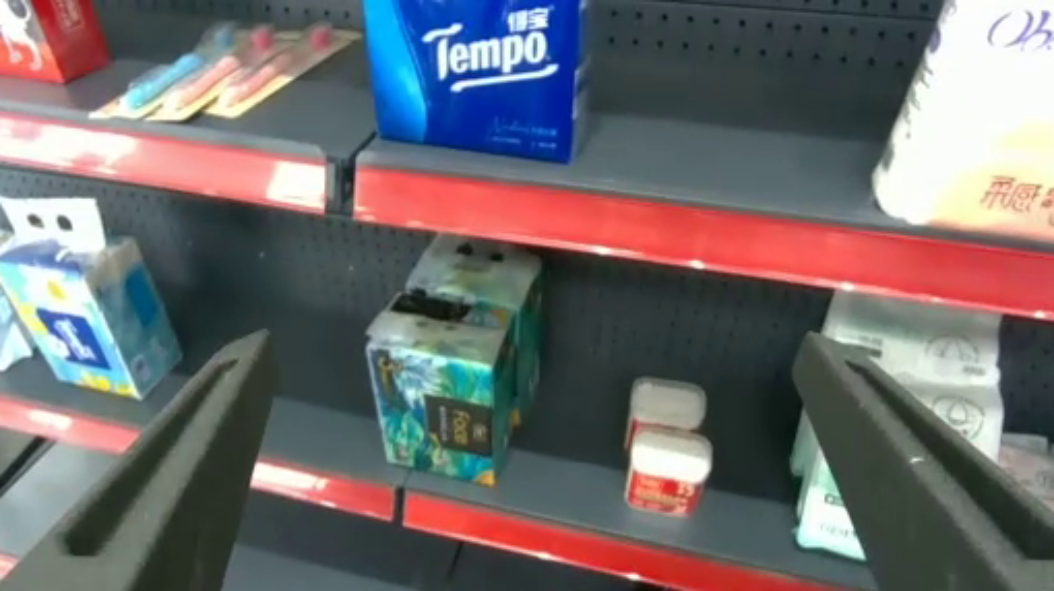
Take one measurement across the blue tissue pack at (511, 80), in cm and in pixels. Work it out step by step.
Actual size ≈ 15.8 cm
Endpoints: (373, 80), (587, 80)
Size in pixels = 587 − 373 = 214 px
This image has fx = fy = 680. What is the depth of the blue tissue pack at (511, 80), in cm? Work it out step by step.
Distance = focal length × actual size ÷ size in pixels = 680 × 15.8 ÷ 214 = 50.2 cm
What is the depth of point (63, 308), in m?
0.761
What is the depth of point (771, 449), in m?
0.811
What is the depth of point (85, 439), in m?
0.815
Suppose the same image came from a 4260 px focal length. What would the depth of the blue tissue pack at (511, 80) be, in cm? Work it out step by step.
Distance = focal length × actual size ÷ size in pixels = 4260 × 15.8 ÷ 214 = 314.5 cm
